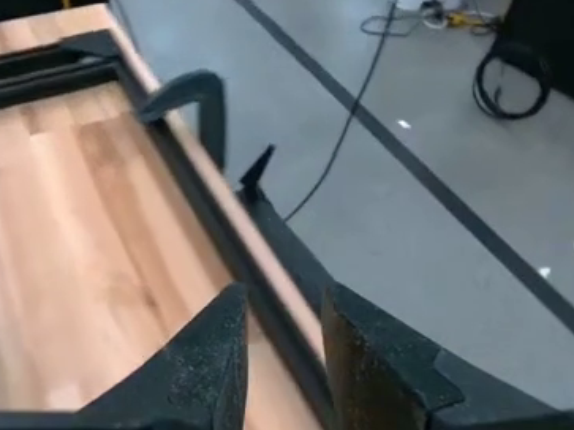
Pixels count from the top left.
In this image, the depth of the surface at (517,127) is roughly 6.7 feet.
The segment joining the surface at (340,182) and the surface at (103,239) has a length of 4.4 feet.
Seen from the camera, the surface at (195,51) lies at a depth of 7.1 feet.
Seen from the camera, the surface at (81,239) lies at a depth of 1.4 feet.
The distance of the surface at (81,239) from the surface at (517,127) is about 6.4 feet.
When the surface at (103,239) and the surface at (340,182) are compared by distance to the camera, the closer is the surface at (103,239).
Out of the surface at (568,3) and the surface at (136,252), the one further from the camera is the surface at (568,3).
